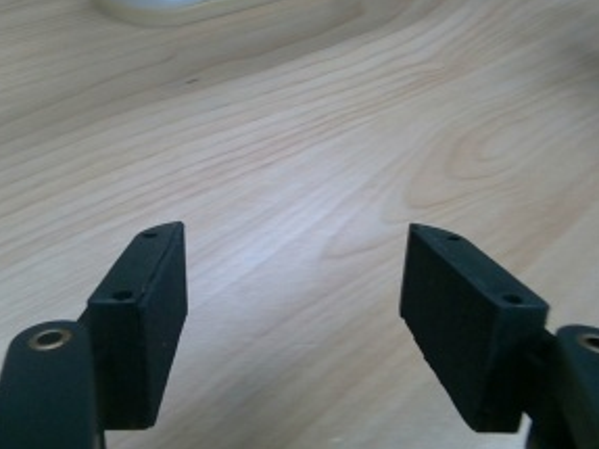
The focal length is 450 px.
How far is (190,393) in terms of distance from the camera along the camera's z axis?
0.407 feet

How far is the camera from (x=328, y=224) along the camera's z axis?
0.17 m

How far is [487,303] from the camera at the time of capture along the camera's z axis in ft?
0.25

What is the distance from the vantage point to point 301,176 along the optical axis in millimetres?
185

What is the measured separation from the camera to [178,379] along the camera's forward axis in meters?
0.13

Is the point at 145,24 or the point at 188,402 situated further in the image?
the point at 145,24

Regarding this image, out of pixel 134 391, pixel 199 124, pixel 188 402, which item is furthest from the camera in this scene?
pixel 199 124

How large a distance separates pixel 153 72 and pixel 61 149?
0.205ft

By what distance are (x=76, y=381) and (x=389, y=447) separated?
3.93 inches

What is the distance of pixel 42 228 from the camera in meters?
0.14

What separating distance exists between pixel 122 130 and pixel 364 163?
0.10 meters

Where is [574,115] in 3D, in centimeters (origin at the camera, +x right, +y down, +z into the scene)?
(14.3, -5.7, 25.3)

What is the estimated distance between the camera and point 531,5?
0.33m

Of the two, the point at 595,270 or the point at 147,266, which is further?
the point at 595,270

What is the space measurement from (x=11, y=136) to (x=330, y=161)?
128 millimetres

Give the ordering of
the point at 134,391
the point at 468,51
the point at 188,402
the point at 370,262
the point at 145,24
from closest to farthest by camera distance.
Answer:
the point at 134,391 → the point at 188,402 → the point at 370,262 → the point at 145,24 → the point at 468,51

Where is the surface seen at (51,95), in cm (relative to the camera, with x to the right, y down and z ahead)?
(-10.6, -5.5, 18.4)

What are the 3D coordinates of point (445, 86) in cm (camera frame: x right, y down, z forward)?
(7.5, -7.2, 24.6)

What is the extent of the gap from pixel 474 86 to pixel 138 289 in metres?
0.23

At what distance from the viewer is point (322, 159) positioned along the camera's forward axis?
0.19 m

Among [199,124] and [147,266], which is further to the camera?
[199,124]

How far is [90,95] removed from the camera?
0.19 m

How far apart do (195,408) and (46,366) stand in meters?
0.07
